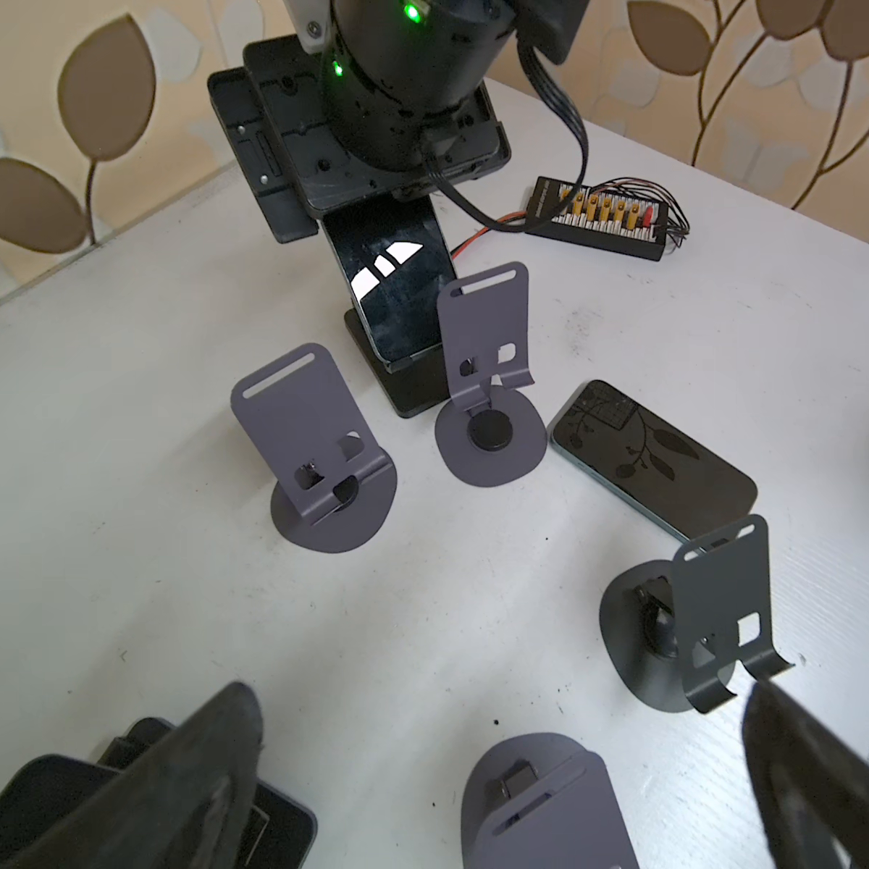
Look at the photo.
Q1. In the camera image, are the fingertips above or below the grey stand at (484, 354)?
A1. The fingertips appear below the grey stand at (484, 354) in the camera image.

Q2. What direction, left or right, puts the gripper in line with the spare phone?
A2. Right, no doubt.

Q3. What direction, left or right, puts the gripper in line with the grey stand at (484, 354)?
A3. Left, no doubt.

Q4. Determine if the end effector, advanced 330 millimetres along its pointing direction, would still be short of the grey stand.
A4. no

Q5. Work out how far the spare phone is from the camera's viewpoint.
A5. The spare phone sits about 362 millimetres away.

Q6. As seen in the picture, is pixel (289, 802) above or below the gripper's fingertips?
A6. Pixel (289, 802) appears below the gripper's fingertips in the picture.

